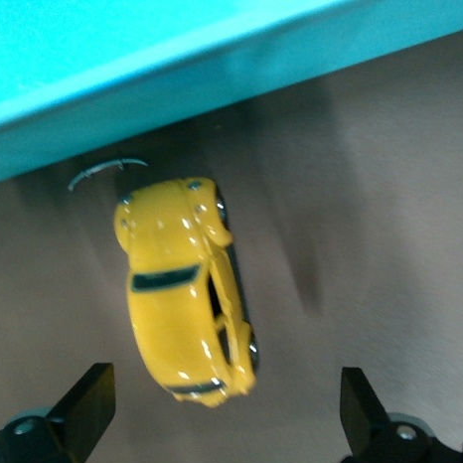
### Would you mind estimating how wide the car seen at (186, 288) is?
About 4.9cm, judging by the image.

